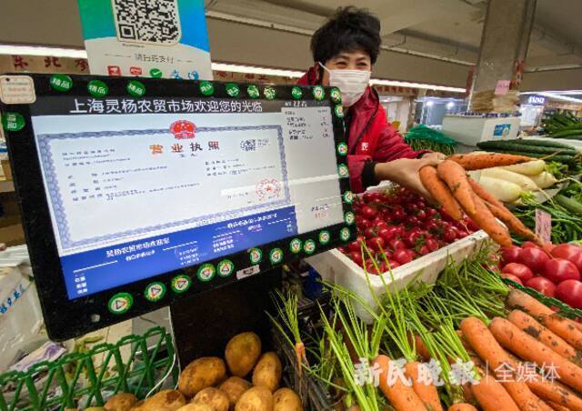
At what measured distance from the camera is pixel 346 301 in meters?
0.86

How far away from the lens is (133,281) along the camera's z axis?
531 millimetres

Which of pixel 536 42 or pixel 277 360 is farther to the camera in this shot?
pixel 536 42

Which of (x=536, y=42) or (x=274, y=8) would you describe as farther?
(x=536, y=42)

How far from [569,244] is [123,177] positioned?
5.91 feet

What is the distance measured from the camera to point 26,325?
1313mm

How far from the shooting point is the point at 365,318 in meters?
0.87

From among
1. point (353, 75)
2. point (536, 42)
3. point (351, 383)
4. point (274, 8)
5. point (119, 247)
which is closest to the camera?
point (119, 247)

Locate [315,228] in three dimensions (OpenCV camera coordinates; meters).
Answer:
(0.06, 0.06, 0.73)

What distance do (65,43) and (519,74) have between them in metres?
6.13

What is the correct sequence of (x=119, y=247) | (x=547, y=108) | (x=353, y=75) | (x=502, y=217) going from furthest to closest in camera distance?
1. (x=547, y=108)
2. (x=353, y=75)
3. (x=502, y=217)
4. (x=119, y=247)

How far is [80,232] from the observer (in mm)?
491

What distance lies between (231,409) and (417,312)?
61cm

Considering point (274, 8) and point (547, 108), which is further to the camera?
point (547, 108)

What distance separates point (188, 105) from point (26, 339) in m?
1.41

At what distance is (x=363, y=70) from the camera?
162 cm

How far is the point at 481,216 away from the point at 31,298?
1.95 m

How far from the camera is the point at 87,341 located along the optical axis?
1464 mm

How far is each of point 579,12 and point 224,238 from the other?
769cm

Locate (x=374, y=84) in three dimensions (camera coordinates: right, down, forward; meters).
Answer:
(2.39, -3.49, 8.32)

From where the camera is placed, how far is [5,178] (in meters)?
2.87

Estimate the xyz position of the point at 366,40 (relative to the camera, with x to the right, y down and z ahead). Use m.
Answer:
(0.40, -0.88, 1.53)

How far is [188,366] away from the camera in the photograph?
0.76 metres
